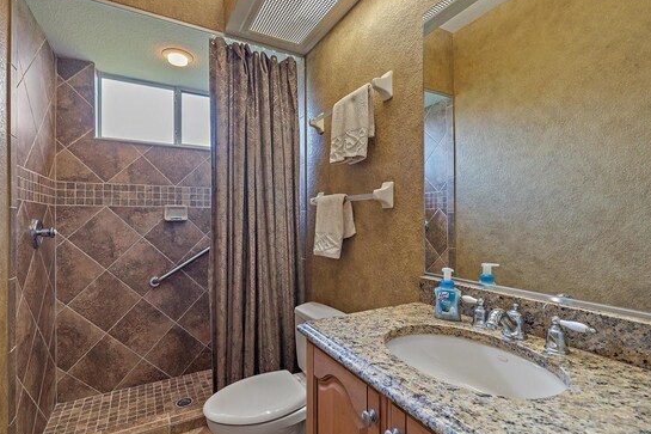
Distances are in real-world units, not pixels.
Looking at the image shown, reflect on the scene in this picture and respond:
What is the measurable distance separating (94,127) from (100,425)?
74.5 inches

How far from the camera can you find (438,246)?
3.88 ft

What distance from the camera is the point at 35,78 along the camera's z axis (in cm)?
161

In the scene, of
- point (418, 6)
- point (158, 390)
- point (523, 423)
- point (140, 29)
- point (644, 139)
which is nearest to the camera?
point (523, 423)

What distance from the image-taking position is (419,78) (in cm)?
125

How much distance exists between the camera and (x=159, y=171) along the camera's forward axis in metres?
2.26

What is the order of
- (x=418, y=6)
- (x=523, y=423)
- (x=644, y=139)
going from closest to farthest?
(x=523, y=423)
(x=644, y=139)
(x=418, y=6)

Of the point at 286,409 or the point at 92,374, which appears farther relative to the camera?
the point at 92,374

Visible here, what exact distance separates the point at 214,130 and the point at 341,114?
2.47 feet

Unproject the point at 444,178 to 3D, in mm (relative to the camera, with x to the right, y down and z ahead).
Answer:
(460, -147, 1189)

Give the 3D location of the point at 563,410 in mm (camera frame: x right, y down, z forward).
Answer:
(402, 329, 525)

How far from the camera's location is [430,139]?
122 centimetres

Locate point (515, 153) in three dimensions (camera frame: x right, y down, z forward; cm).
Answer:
(62, -21, 101)

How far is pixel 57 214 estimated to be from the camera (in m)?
1.94

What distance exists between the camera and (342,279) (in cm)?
170

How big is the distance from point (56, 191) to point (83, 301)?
76 centimetres

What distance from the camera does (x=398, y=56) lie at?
1354mm

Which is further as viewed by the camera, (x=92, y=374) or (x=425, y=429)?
(x=92, y=374)

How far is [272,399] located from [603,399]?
1200mm

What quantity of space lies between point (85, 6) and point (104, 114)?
2.54 feet

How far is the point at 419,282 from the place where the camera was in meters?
1.23

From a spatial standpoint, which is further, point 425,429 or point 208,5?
point 208,5

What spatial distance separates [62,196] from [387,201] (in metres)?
2.11
